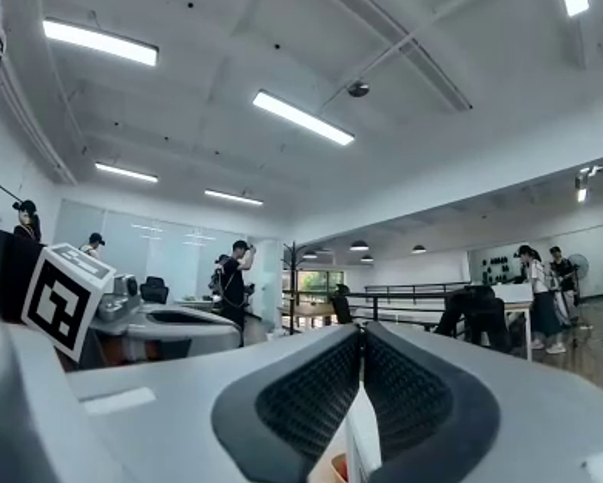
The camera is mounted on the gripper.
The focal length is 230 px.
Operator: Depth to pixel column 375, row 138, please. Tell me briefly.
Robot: From where the picture was taken, pixel column 375, row 138 is about 356.4 cm away.
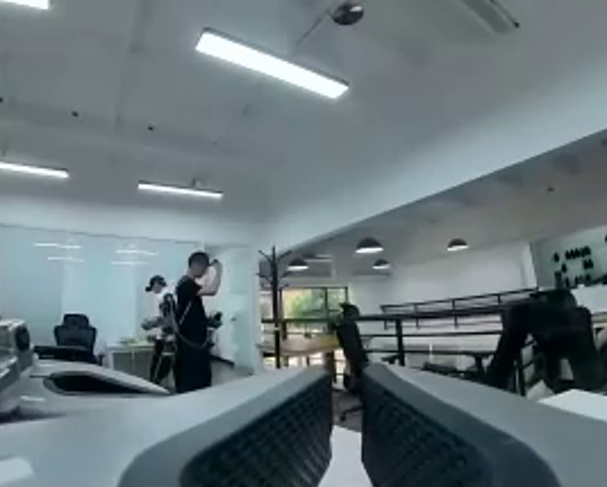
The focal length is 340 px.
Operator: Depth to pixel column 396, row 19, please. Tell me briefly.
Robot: From where the picture was taken, pixel column 396, row 19 is about 262.3 cm away.
